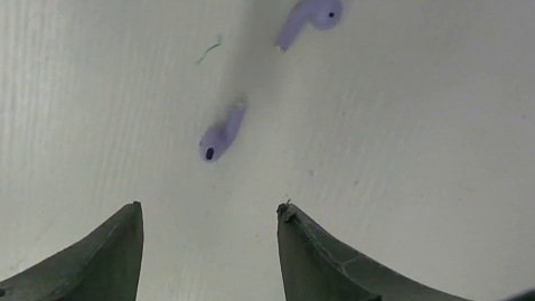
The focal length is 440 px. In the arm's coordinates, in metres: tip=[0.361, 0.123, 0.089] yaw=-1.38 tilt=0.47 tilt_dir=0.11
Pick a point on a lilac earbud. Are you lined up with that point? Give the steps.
Lilac earbud: pixel (319, 7)
Spot straight below the gripper: (206, 139)
Offset right in the image ≈ 0.050 m
Offset up in the image ≈ 0.061 m
Image right, in the arm's axes = (cos(yaw), sin(yaw)) = (cos(-1.38), sin(-1.38)) = (0.190, -0.982)
Image up, in the arm's axes = (-sin(yaw), cos(yaw)) = (0.982, 0.190)
Move = offset right · image right + offset up · image up = 0.050 · (0.190, -0.982) + 0.061 · (0.982, 0.190) = (0.069, -0.038) m
New position = tip + move = (0.361, 0.123) + (0.069, -0.038) = (0.430, 0.085) m
Length of the move = √(0.069² + (-0.038)²) = 0.079 m
Lined up (within 0.02 m)? 0.079 ≥ 0.02, so no
